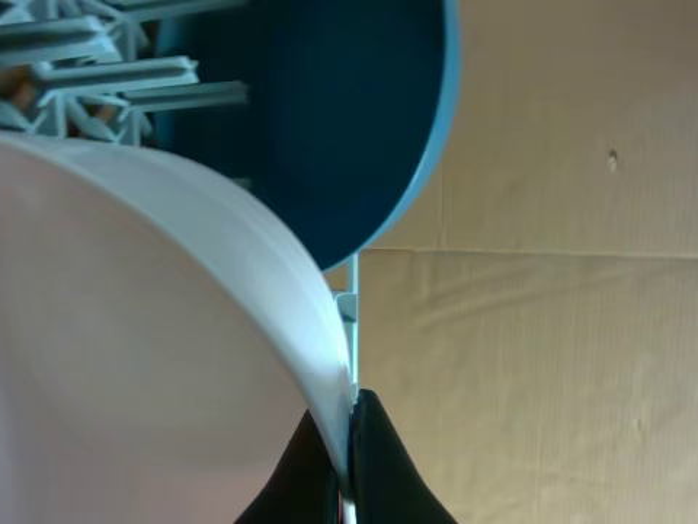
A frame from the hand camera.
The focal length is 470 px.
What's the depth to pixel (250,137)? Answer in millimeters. 276 mm
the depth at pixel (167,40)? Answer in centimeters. 27.7 cm
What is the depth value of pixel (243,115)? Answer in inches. 10.9 in
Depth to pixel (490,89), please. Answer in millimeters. 581 mm
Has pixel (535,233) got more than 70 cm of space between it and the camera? No
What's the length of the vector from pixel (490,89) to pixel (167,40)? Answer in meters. 0.422 m
